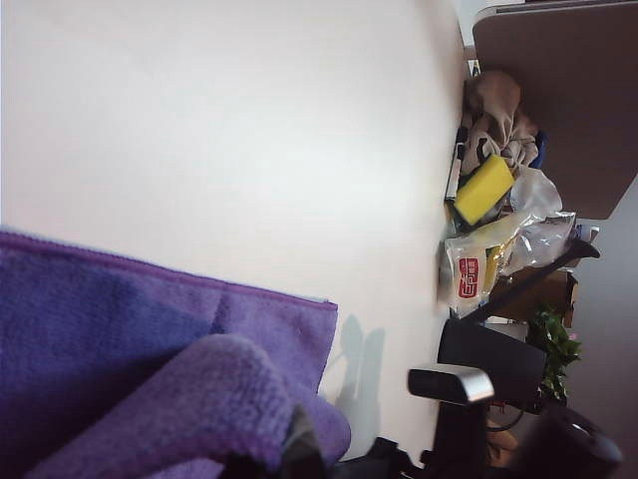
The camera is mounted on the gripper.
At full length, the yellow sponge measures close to 11.1 cm.
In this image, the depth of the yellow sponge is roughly 74.1 cm.
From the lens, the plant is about 141.4 cm away.
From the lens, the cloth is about 19.2 cm away.
